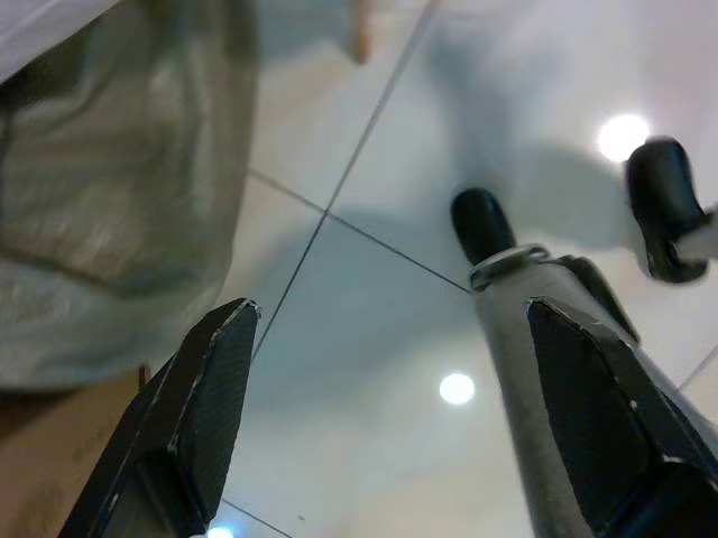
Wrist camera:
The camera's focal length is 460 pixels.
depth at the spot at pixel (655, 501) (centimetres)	6.8
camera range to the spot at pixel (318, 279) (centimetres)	68.1
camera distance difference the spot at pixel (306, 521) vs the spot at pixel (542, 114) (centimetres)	24.4
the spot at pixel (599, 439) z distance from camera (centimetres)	7.9
